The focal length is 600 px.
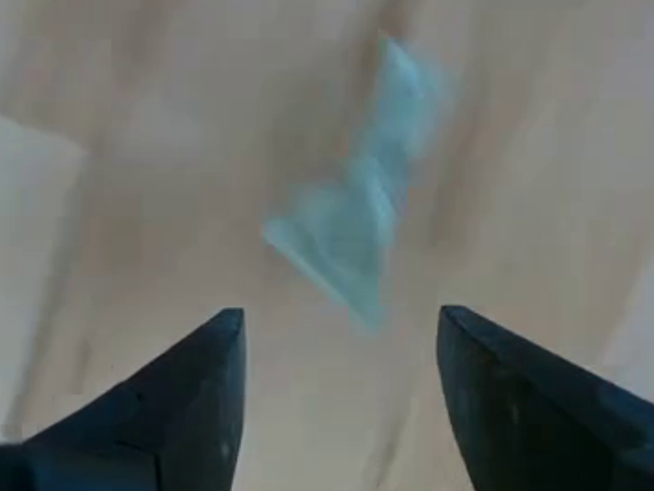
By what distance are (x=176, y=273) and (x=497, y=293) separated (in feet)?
0.248

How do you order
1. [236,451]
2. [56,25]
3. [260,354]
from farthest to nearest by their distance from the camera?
[260,354], [56,25], [236,451]

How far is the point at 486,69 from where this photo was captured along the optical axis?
133 mm

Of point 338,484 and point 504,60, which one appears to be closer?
point 504,60

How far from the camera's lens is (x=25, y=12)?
0.119 metres

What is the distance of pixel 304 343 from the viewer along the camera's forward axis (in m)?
0.143

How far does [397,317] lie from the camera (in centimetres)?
14.4

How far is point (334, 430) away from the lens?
14.9 centimetres

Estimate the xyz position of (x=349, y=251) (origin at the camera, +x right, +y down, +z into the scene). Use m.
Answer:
(0.005, 0.001, 0.139)

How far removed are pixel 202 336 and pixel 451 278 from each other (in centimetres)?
7.1

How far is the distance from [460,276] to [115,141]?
0.276 feet

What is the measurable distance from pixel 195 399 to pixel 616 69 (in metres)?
0.118

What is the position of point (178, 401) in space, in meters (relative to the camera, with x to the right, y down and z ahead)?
(-0.017, 0.018, 0.069)

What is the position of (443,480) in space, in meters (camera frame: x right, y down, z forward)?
(0.030, 0.060, 0.156)

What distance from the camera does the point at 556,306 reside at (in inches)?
5.82

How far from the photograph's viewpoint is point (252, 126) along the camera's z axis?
0.427 ft

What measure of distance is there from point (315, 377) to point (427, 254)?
0.130 feet

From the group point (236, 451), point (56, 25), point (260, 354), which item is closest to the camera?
point (236, 451)

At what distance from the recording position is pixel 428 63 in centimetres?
13.1

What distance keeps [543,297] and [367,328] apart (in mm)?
43

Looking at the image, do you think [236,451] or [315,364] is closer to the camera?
[236,451]

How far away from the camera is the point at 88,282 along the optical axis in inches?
5.28
